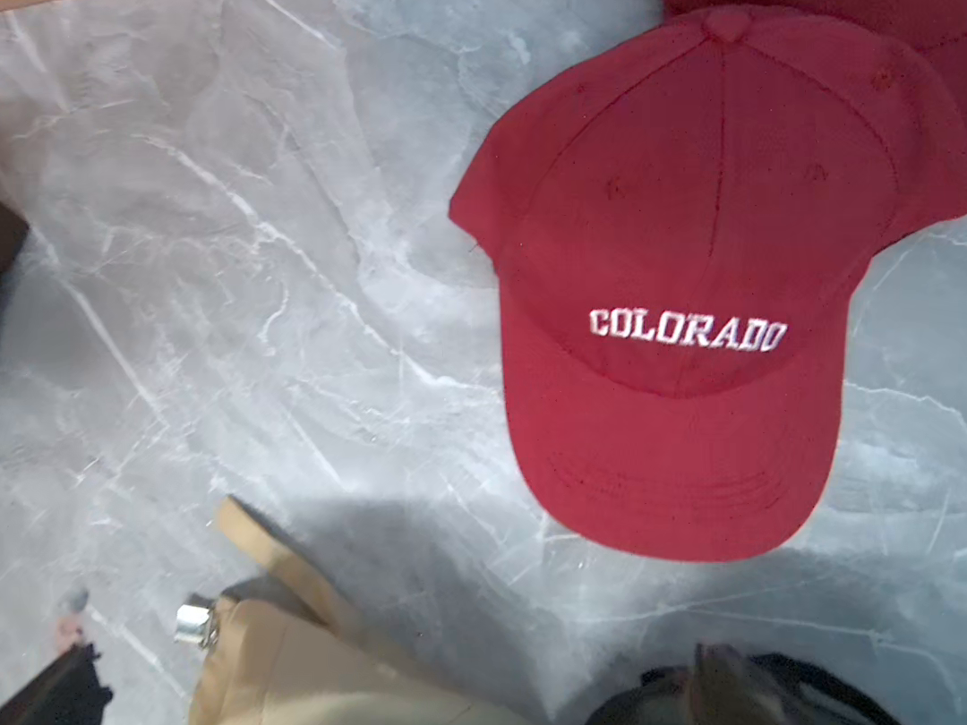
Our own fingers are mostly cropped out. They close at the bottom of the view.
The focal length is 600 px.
What's the planar correction from the current tool axis to the cap located at (685, 199), in centimeters?

Right: 10.9 centimeters; up: 3.0 centimeters.

Would a 20 centimeters advance of the TCP along its approach vector fall short of the cap located at (685, 199)? (Y/N)

N.

